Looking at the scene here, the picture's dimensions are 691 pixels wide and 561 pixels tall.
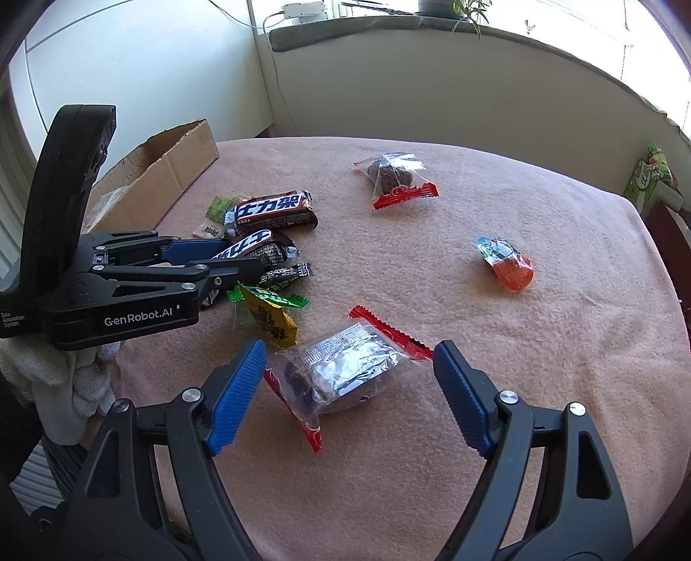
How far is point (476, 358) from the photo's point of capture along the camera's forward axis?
128 millimetres

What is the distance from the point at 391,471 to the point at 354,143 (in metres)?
0.324

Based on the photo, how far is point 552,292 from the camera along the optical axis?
0.146 metres

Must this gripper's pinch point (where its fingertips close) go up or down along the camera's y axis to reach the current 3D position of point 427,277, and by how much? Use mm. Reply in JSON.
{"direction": "up", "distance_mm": 33}

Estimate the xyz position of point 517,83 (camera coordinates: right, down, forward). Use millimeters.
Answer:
(419, -461, 424)

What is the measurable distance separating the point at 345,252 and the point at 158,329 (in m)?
0.134

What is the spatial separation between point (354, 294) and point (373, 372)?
0.224 ft

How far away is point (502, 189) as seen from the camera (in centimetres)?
21.9

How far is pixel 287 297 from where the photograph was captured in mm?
164

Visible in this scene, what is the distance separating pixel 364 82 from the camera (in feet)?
1.864

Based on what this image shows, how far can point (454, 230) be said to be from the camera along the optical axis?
0.193m

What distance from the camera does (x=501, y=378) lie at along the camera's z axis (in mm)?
118

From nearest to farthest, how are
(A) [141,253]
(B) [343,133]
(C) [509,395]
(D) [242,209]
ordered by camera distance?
1. (C) [509,395]
2. (A) [141,253]
3. (D) [242,209]
4. (B) [343,133]

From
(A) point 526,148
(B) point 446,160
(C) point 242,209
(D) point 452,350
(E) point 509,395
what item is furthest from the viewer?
(A) point 526,148

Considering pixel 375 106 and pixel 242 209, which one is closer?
pixel 242 209

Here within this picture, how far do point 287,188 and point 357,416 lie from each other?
0.215m

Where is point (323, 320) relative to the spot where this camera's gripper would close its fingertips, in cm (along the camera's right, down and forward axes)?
(-1.5, -0.7, 2.9)

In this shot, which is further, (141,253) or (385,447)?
(141,253)

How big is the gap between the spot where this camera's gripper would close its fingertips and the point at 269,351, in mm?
50

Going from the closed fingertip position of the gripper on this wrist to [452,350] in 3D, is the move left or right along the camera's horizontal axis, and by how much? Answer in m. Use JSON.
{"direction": "right", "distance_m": 0.041}

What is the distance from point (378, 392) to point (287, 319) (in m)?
0.062

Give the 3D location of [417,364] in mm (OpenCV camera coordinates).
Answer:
(38, 49, 132)

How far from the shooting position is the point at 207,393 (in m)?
0.070

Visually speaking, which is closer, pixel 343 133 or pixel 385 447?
pixel 385 447

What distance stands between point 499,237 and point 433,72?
0.564 m

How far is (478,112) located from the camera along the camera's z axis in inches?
20.81

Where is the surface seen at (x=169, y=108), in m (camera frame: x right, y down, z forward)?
(-0.379, -0.351, 0.397)
